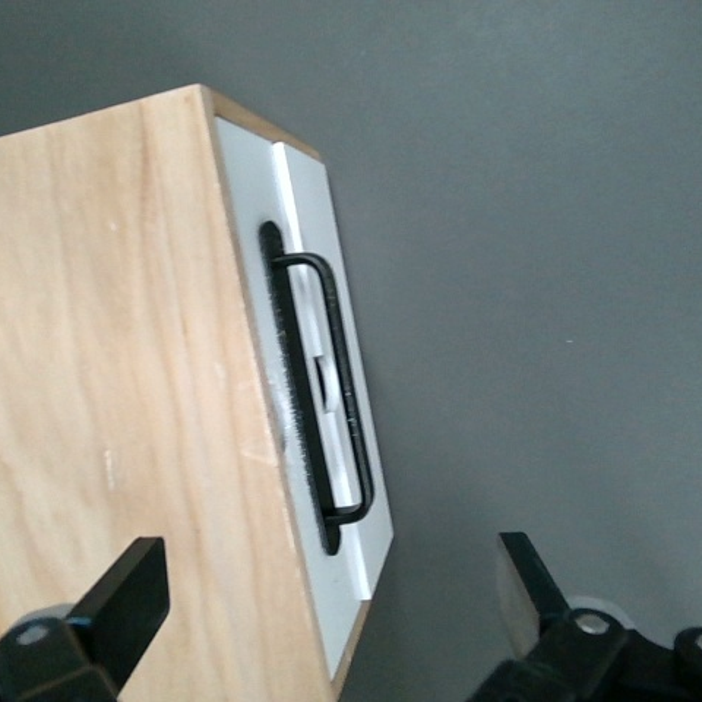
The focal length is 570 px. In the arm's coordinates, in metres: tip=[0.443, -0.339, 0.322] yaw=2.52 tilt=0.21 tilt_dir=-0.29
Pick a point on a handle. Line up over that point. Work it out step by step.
Handle: at (334, 515)
Where the gripper would land: (433, 370)
Gap right in the picture: about -0.048 m
Gap up in the picture: about -0.065 m
Picture right, in the arm's axes = (cos(yaw), sin(yaw)) = (cos(2.52), sin(2.52)) = (-0.813, 0.582)
Picture up, in the arm's axes = (-sin(yaw), cos(yaw)) = (-0.582, -0.813)
Move = gap right * picture right + gap up * picture up = -0.048 * (-0.813, 0.582) + (-0.065) * (-0.582, -0.813) = (0.077, 0.025) m
Target = tip + move = (0.443, -0.339) + (0.077, 0.025) = (0.520, -0.314) m
Distance to move = sqrt(0.077^2 + 0.025^2) = 0.081 m
Lined up before the move (within 0.02 m)? 0.081 >= 0.02, so no
